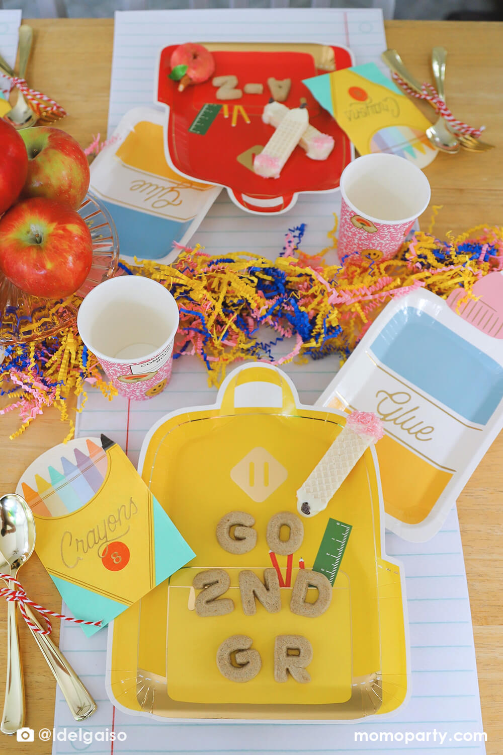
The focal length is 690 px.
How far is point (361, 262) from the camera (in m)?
0.614
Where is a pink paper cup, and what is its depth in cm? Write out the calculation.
Location: (131, 333)
Opposite edges: (116, 279), (149, 398)
Size in the image = √((149 − 116)² + (398 − 279)²) = 123 px
Real size ≈ 9.7 cm
Distance = focal length × real size / size in the image = 690 × 9.7 / 123 = 54.4 cm
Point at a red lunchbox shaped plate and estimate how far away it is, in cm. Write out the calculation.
Location: (243, 127)
Opposite edges: (167, 118), (344, 133)
Size in the image = √((344 − 167)² + (133 − 118)²) = 178 px
Real size ≈ 17.8 cm
Distance = focal length × real size / size in the image = 690 × 17.8 / 178 = 69.0 cm
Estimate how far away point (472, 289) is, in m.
0.597
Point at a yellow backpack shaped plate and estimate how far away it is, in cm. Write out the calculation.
Location: (261, 487)
Opposite edges: (246, 367), (273, 717)
Size in the image = √((273 − 246)² + (717 − 367)²) = 351 px
Real size ≈ 26.1 cm
Distance = focal length × real size / size in the image = 690 × 26.1 / 351 = 51.3 cm
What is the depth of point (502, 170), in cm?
69.8
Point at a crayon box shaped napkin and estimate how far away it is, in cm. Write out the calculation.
Location: (99, 528)
Opposite edges: (60, 444), (134, 602)
Size in the image = √((134 − 60)² + (602 − 444)²) = 174 px
Real size ≈ 13.2 cm
Distance = focal length × real size / size in the image = 690 × 13.2 / 174 = 52.3 cm
